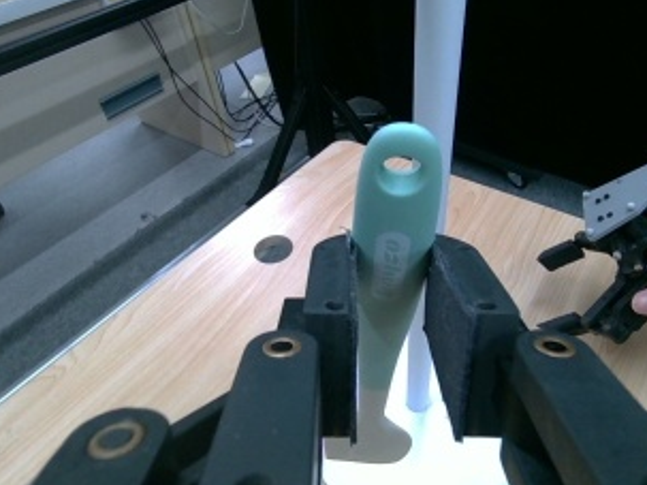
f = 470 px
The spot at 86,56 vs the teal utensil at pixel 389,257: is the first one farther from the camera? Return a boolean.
True
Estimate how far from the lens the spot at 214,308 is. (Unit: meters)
It's 0.531m away.
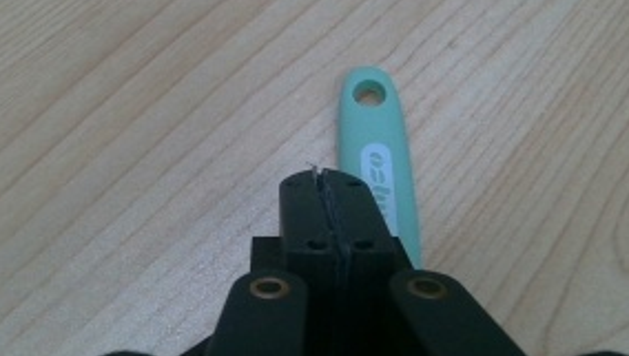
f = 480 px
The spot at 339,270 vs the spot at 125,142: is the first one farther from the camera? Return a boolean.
False
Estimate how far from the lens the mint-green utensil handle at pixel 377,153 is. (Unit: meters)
It's 0.116m away.
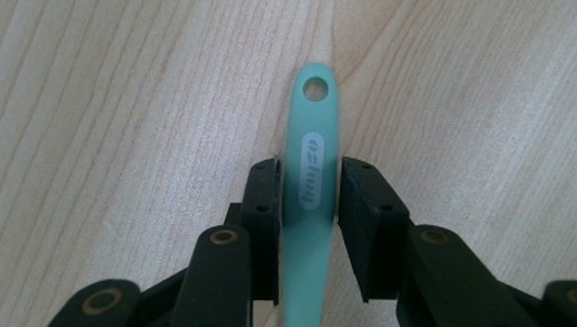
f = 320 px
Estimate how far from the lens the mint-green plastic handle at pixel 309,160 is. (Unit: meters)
It's 0.090m away.
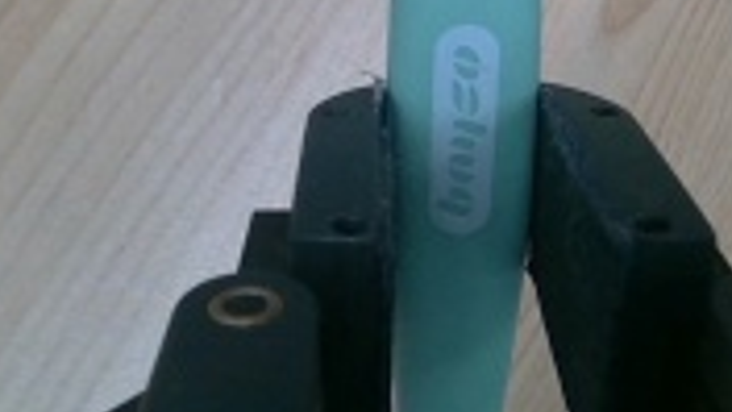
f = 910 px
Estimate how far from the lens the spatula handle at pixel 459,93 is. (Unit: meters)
It's 0.093m away.
